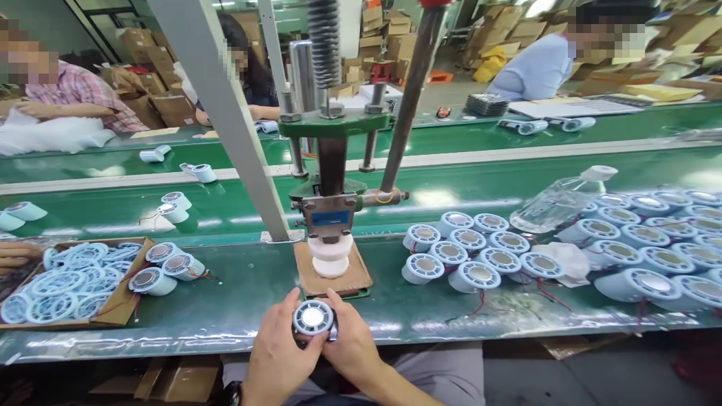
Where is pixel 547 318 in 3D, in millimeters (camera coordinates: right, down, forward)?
(295, 251, 405)

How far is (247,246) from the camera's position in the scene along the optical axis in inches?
17.12

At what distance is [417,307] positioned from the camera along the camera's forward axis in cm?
38.0

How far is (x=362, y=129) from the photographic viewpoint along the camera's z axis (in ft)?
0.500

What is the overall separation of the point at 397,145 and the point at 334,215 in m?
0.106

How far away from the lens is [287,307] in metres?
0.250

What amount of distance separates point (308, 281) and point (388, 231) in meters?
0.239

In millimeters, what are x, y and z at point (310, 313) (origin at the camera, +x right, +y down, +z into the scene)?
(-72, 217, 294)

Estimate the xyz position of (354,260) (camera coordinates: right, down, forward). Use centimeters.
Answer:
(-1.2, 14.1, 39.6)

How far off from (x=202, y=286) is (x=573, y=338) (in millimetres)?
1006

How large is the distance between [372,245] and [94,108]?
1.443m

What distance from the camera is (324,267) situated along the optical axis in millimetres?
356

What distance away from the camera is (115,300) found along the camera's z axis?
25.4cm

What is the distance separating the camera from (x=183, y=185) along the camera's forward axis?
64.3 cm

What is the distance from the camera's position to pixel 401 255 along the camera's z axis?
1.526ft

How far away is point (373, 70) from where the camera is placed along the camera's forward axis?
4248mm
